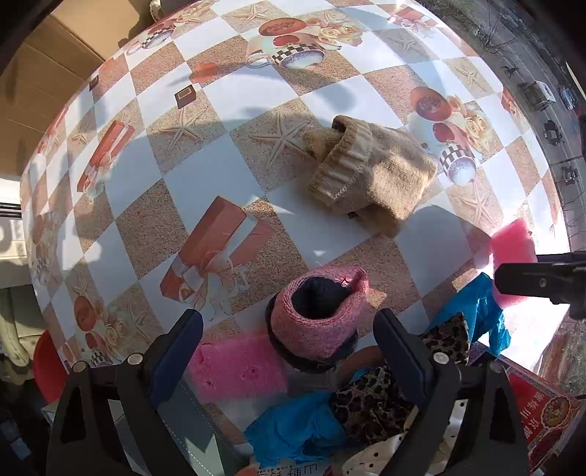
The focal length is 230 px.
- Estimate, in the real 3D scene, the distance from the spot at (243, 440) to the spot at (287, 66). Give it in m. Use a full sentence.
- Going straight from the spot at (243, 440) to the spot at (287, 66) covers 0.358 metres.
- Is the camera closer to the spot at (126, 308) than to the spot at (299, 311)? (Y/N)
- N
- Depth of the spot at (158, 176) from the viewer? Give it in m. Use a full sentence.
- From the lens, the spot at (158, 176) is about 0.161 metres away.
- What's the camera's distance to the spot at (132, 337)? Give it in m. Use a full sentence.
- Relative to the camera, the spot at (132, 337) sits at a depth of 0.165 metres.
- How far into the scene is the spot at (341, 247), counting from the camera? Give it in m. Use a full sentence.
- The spot at (341, 247) appears at a camera distance of 0.155 metres.
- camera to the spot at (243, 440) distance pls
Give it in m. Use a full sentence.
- The scene depth at the spot at (243, 440) is 0.162 metres.
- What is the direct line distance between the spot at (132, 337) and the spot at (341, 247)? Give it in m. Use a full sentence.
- The straight-line distance between the spot at (132, 337) and the spot at (341, 247) is 0.204 metres.
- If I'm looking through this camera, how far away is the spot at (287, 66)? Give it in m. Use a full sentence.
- Relative to the camera, the spot at (287, 66) sits at a depth of 0.154 metres.
